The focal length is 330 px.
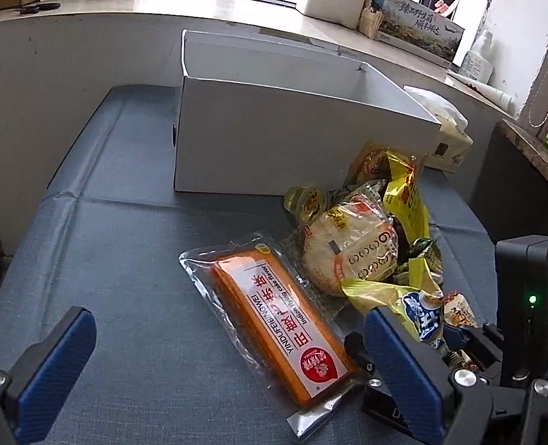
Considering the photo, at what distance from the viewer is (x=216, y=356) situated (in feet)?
0.673

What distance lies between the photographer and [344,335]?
0.244m

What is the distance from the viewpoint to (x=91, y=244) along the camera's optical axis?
23.9 cm

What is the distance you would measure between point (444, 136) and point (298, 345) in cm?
43.6

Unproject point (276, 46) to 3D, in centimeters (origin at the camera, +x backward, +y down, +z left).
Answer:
(-41.9, -25.3, -1.0)

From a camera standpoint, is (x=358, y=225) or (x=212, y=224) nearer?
(x=358, y=225)

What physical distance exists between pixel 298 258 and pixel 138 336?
14.9 cm

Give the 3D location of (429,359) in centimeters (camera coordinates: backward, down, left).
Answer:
(-8.2, 4.0, -4.7)

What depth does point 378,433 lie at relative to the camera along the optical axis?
18.8 centimetres

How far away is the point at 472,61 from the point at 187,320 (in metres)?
0.965

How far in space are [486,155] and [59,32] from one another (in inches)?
38.52

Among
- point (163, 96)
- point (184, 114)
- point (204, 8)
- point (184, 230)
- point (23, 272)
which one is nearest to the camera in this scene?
point (23, 272)

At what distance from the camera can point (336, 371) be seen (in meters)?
0.203

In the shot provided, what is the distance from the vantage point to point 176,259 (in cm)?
25.4

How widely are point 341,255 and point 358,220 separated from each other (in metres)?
0.032

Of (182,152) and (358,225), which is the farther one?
(182,152)

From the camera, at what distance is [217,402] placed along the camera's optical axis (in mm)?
182

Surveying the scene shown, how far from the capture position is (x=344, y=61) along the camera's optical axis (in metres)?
0.457

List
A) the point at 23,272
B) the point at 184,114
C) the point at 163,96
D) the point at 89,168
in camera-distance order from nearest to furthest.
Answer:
the point at 23,272 → the point at 184,114 → the point at 89,168 → the point at 163,96

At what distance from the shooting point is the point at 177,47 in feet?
1.489

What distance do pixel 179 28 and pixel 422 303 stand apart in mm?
496

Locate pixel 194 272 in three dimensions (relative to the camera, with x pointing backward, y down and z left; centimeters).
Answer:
(-25.1, 4.0, 6.3)

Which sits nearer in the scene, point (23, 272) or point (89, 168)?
point (23, 272)
